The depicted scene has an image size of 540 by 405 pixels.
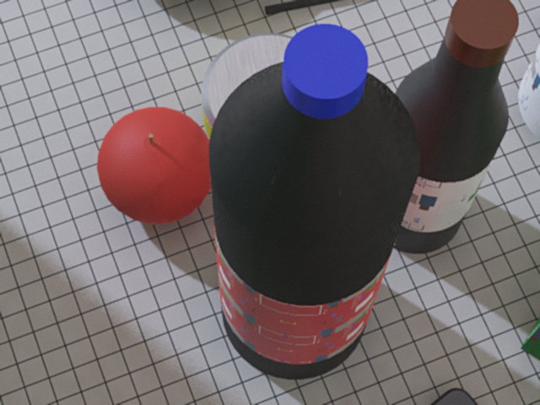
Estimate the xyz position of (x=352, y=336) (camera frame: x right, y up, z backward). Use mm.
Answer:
(45, -73, -630)

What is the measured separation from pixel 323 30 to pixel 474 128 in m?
0.174

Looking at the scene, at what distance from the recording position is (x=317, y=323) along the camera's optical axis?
0.566m

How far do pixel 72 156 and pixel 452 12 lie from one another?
0.308 metres

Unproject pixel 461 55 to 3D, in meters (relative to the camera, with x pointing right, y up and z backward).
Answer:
(0.085, 0.065, -0.512)

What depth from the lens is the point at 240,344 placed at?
65.7 centimetres

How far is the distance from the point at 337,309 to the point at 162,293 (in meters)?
0.177

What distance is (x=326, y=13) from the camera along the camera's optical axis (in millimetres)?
771

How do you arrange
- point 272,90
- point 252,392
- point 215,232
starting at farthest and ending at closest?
point 252,392 > point 215,232 > point 272,90

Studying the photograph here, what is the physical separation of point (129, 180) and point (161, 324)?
3.61 inches

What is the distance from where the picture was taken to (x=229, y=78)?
71.3 cm

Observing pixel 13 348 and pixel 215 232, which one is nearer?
pixel 215 232

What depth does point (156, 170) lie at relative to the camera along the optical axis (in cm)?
66.0

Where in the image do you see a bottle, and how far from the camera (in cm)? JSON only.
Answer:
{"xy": [456, 120], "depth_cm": 55.7}

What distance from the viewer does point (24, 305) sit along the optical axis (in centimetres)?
69.4

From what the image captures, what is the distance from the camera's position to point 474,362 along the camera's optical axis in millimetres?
686

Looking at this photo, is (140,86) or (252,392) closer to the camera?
(252,392)

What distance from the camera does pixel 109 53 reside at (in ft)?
2.484
